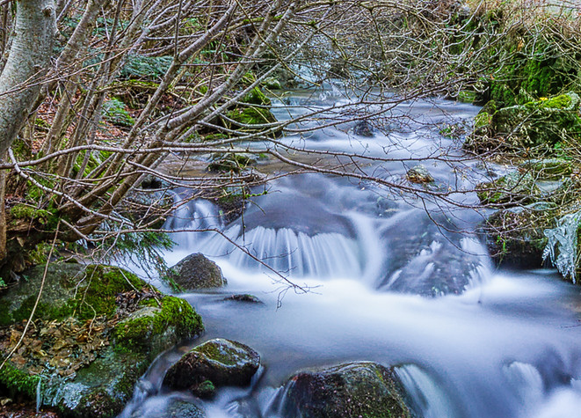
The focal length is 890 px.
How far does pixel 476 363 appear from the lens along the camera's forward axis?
768 centimetres

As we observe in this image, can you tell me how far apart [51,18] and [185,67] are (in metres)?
3.37

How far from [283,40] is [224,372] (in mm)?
4439

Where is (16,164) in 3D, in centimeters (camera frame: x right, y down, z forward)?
(-162, -27, 530)

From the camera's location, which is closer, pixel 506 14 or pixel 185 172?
pixel 185 172

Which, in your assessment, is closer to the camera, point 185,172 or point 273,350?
point 273,350

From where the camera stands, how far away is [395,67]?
10.9 m

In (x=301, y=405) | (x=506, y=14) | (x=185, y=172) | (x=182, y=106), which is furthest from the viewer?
(x=506, y=14)

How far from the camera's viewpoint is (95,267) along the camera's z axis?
25.2 ft

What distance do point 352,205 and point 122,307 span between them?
3.83 meters

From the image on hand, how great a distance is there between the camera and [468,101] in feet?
48.4

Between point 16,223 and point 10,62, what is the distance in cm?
417

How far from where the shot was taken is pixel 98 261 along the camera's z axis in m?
7.35

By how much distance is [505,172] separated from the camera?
10.8m

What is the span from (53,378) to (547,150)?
6752 millimetres

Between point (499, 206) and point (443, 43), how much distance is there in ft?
6.38

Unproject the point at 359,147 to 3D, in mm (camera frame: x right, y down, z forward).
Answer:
(969, -873, 12520)

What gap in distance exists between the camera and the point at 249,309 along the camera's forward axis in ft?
28.0

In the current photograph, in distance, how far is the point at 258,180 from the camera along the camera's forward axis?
9231 millimetres

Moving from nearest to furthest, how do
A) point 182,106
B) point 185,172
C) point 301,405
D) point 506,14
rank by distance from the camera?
point 301,405 → point 182,106 → point 185,172 → point 506,14

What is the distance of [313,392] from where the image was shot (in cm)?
675

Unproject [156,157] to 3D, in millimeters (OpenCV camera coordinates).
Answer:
(-1080, -417, 7232)
